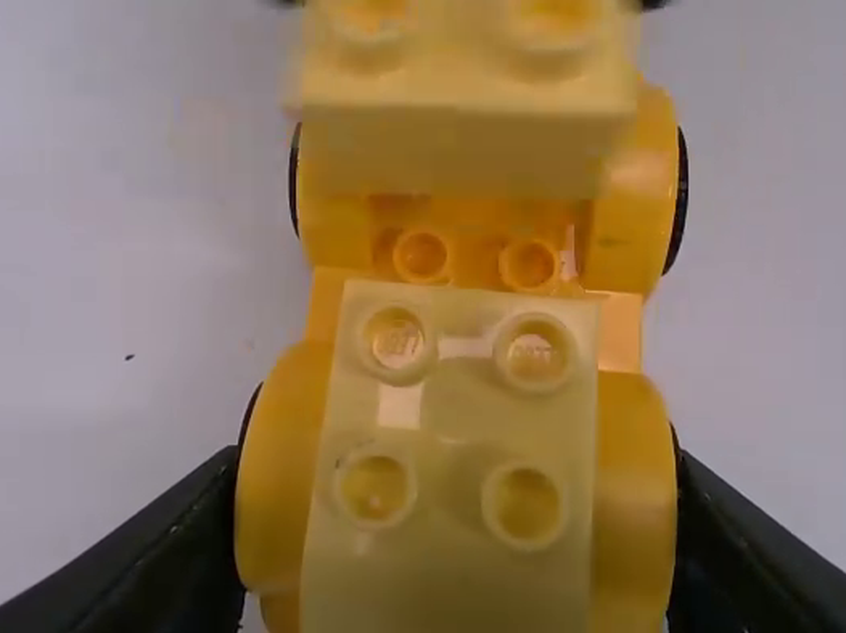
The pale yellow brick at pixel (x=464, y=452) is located 2.8 cm from the end effector's fingertips.
